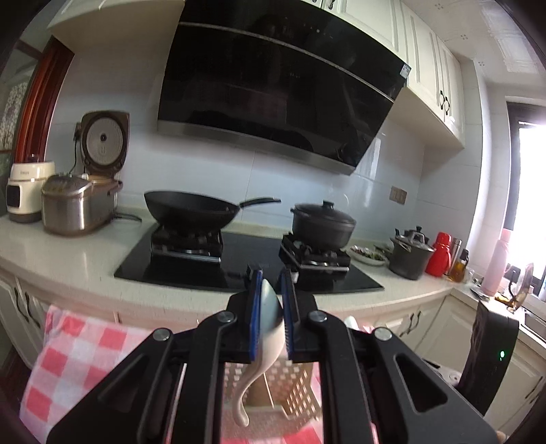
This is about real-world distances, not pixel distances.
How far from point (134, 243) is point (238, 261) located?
335 millimetres

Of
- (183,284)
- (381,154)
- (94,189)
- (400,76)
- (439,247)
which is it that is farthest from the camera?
(381,154)

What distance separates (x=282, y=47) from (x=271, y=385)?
2.891 feet

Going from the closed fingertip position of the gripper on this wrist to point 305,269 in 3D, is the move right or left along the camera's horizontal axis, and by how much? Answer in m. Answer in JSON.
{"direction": "right", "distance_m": 0.109}

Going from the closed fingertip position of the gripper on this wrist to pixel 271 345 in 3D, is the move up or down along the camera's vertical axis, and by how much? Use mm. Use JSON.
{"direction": "down", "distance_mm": 29}

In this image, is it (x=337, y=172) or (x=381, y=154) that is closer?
(x=337, y=172)

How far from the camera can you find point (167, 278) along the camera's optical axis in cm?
43.1

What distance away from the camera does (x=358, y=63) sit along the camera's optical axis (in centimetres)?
57.0

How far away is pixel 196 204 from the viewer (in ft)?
2.36

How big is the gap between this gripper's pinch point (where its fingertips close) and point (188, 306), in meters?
0.32

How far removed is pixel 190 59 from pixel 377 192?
3.893ft

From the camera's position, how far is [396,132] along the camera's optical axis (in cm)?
109.5

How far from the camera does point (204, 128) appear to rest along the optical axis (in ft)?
2.34

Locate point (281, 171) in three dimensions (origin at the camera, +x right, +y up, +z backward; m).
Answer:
(0.043, 0.244, -0.958)

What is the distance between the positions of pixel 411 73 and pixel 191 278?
3.816 feet

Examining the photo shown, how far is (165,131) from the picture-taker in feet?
2.26

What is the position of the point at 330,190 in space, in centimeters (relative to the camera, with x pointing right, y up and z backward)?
(30.6, 17.7, -106.2)

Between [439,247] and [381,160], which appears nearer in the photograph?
[439,247]

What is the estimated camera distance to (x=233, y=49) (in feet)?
1.67

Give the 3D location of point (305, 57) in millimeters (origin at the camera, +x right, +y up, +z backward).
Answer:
(116, 582, -556)

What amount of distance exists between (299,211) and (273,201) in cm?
14.7

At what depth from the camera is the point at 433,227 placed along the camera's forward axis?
3.697 ft

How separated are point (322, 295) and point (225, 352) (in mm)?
507

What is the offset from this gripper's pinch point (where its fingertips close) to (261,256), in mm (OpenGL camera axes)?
(-35, -71, -575)

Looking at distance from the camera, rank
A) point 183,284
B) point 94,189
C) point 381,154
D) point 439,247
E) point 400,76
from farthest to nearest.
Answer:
point 381,154 > point 439,247 > point 400,76 > point 94,189 > point 183,284

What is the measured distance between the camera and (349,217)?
2.354ft
